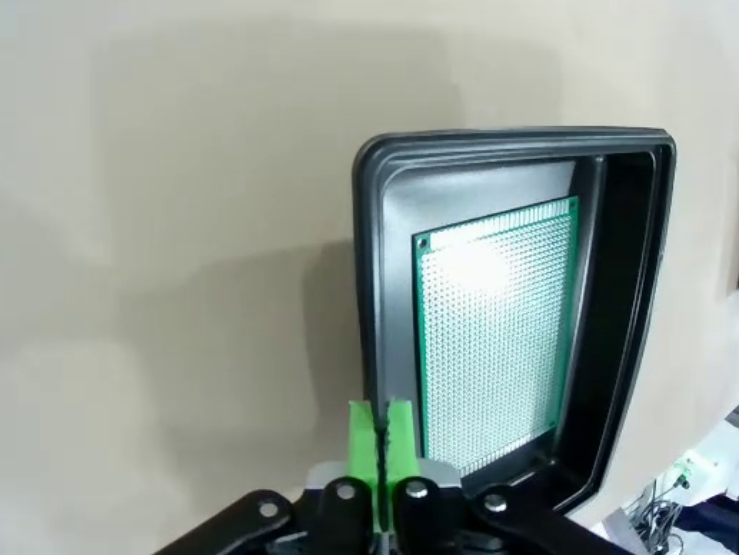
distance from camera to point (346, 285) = 0.210 m
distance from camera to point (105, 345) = 0.167 m
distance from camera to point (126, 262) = 0.164 m
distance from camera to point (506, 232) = 0.168 m
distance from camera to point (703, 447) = 0.757 m
